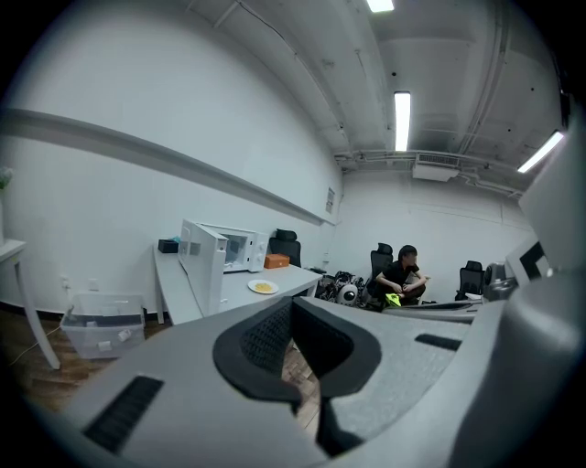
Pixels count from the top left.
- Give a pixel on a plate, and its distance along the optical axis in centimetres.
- (263, 287), 65 centimetres
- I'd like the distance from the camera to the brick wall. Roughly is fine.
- There isn't a brick wall in this view.
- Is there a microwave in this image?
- Yes
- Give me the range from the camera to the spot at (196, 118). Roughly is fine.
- 81 centimetres
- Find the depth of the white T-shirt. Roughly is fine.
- This image doesn't seem to have a white T-shirt in it.
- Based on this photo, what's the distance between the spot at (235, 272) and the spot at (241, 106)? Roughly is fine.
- 157 centimetres
